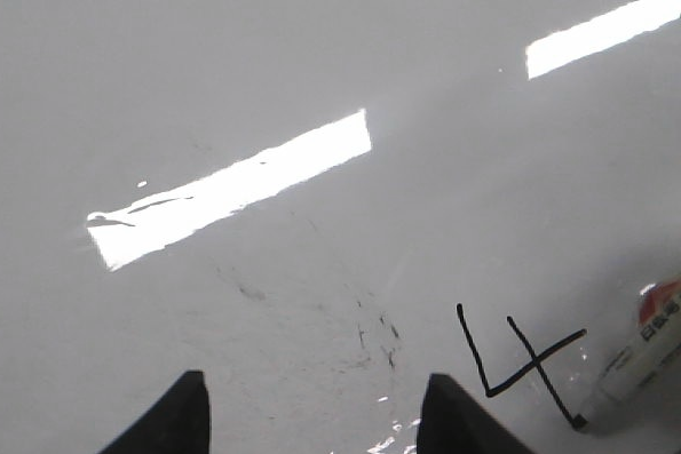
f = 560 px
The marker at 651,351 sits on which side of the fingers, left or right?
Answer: right
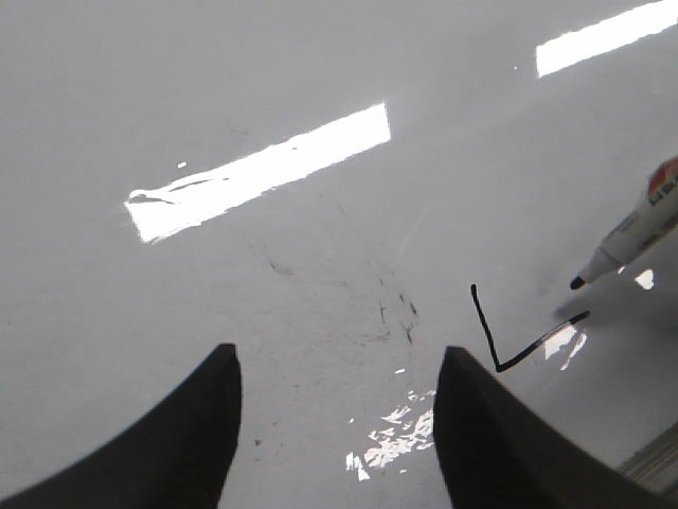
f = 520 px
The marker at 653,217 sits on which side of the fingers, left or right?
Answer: right
